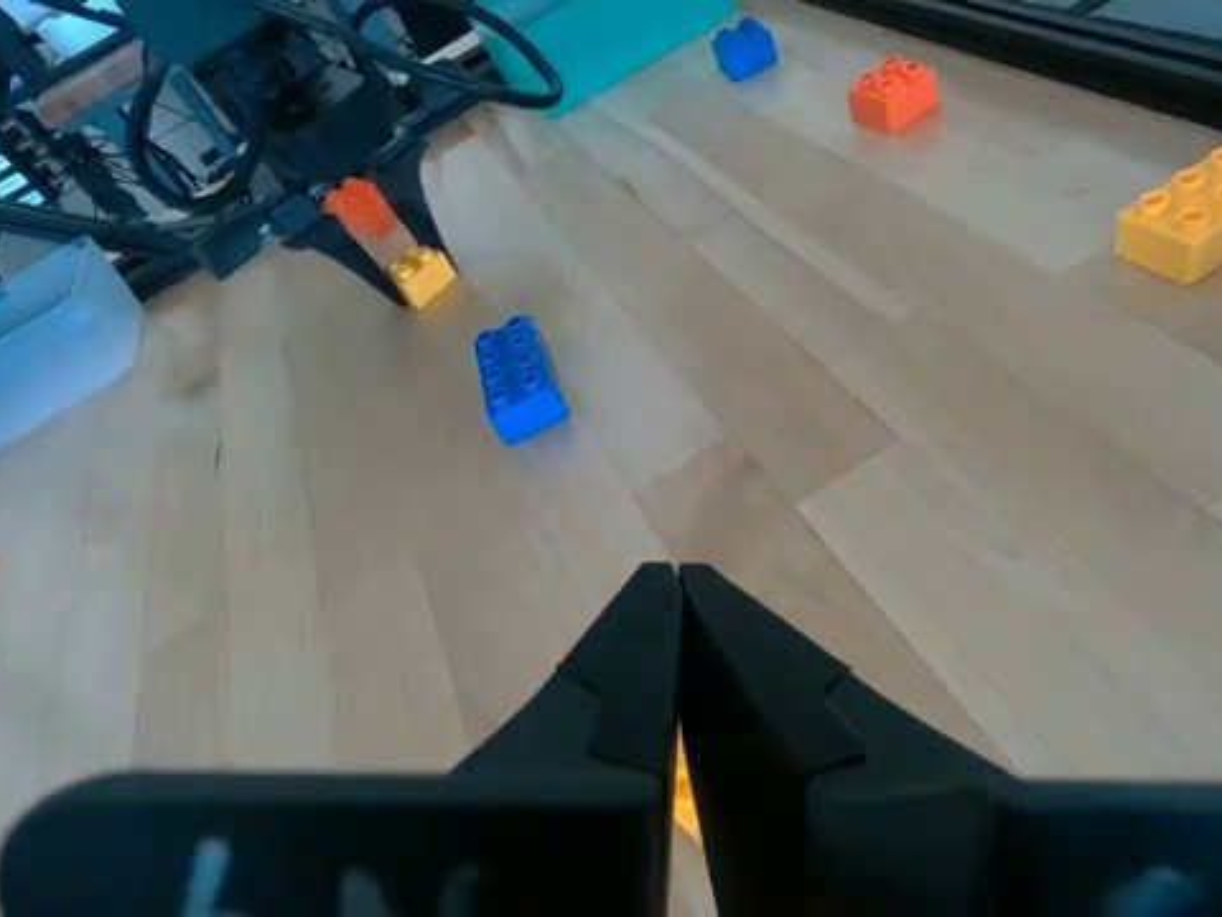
In reality, the orange-red block seen at 897,90 is 45 mm wide.
When the blue brick seen at 744,47 and the blue block seen at 525,403 are compared by camera distance, the farther is the blue brick.
Side to side, the width of the blue block seen at 525,403 is about 35 mm.
The orange-red block seen at 897,90 has a depth from the camera of 424 mm.
